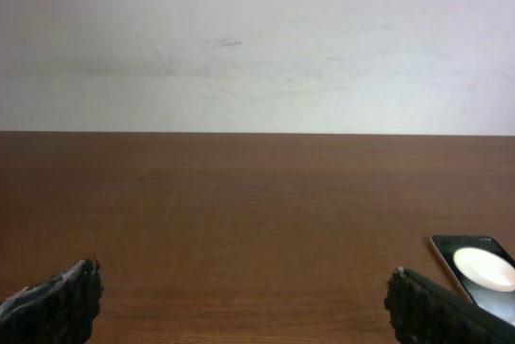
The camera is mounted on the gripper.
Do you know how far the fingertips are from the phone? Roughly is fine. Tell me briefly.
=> Measured from the fingertips, the phone is 32 centimetres away.
